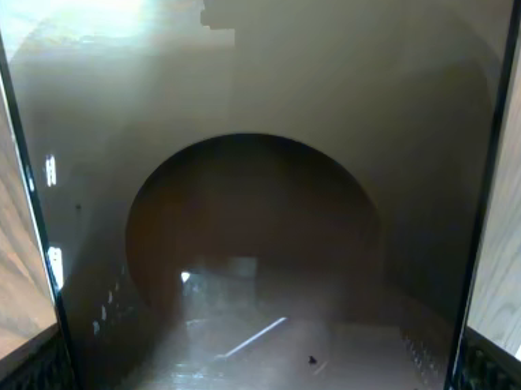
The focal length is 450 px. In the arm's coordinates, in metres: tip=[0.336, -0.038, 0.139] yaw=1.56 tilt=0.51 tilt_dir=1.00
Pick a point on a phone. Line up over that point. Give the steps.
Phone: pixel (255, 89)
Spot straight below the gripper: (266, 347)
Error right in the image ≈ 0.006 m, after correcting for the viewing angle (in raw pixels, the point is left of the landing spot)
Error up in the image ≈ 0.051 m
Image right, in the arm's axes = (cos(yaw), sin(yaw)) = (cos(1.56), sin(1.56)) = (0.011, 1.000)
Image up, in the arm's axes = (-sin(yaw), cos(yaw)) = (-1.000, 0.011)
Move = error right × image right + error up × image up = 0.006 × (0.011, 1.000) + 0.051 × (-1.000, 0.011) = (-0.051, 0.007) m
New position = tip + move = (0.336, -0.038) + (-0.051, 0.007) = (0.285, -0.031) m
Length of the move = √((-0.051)² + 0.007²) = 0.051 m
Already lined up (within 0.02 m)? 0.051 ≥ 0.02, so no
